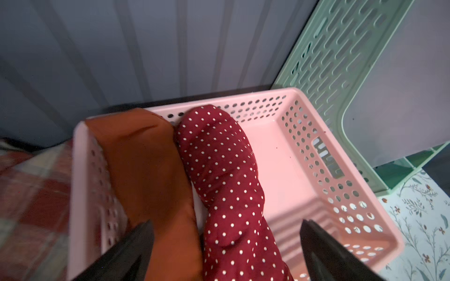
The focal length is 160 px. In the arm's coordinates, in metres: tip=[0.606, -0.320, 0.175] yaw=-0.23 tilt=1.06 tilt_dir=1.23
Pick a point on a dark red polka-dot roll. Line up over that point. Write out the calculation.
Dark red polka-dot roll: pixel (219, 170)
Spot straight below the gripper: (208, 238)
Offset right in the image ≈ 0.009 m
Offset up in the image ≈ 0.069 m
Image right, in the arm's axes = (cos(yaw), sin(yaw)) = (cos(-0.23), sin(-0.23)) = (0.974, -0.228)
Image up, in the arm's axes = (-sin(yaw), cos(yaw)) = (0.228, 0.974)
Move = offset right × image right + offset up × image up = 0.009 × (0.974, -0.228) + 0.069 × (0.228, 0.974) = (0.024, 0.065) m
New position = tip + move = (0.606, -0.320) + (0.024, 0.065) = (0.630, -0.255) m
Distance to move = √(0.024² + 0.065²) = 0.069 m
Already lined up (within 0.02 m)? 0.069 ≥ 0.02, so no
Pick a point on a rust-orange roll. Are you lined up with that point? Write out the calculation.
Rust-orange roll: pixel (146, 165)
Spot straight below the gripper: (208, 238)
Offset right in the image ≈ -0.081 m
Offset up in the image ≈ 0.073 m
Image right, in the arm's axes = (cos(yaw), sin(yaw)) = (cos(-0.23), sin(-0.23)) = (0.974, -0.228)
Image up, in the arm's axes = (-sin(yaw), cos(yaw)) = (0.228, 0.974)
Move = offset right × image right + offset up × image up = -0.081 × (0.974, -0.228) + 0.073 × (0.228, 0.974) = (-0.062, 0.090) m
New position = tip + move = (0.606, -0.320) + (-0.062, 0.090) = (0.544, -0.230) m
Distance to move = √((-0.062)² + 0.090²) = 0.109 m
Lined up (within 0.02 m)? 0.109 ≥ 0.02, so no
